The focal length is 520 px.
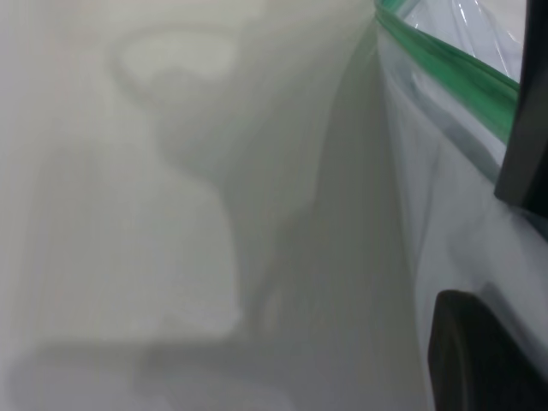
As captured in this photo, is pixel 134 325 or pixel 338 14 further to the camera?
pixel 338 14

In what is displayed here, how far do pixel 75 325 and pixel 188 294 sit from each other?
48 mm

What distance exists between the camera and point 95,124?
9.91 inches

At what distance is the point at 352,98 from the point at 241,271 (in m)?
0.121

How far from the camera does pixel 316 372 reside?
0.238 m

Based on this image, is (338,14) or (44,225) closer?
(44,225)

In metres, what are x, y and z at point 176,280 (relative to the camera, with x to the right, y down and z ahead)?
(-0.047, 0.031, 0.237)

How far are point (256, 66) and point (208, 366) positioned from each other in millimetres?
160

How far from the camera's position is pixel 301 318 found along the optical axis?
0.245 meters

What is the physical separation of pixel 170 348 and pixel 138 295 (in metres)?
0.027

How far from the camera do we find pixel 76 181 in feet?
0.787

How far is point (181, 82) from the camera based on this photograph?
0.893ft

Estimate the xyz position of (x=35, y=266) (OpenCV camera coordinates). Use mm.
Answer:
(-103, 23, 224)

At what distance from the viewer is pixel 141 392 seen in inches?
8.51

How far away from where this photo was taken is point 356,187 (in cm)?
27.9

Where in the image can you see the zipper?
[445, 68]

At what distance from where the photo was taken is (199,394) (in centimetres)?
22.1
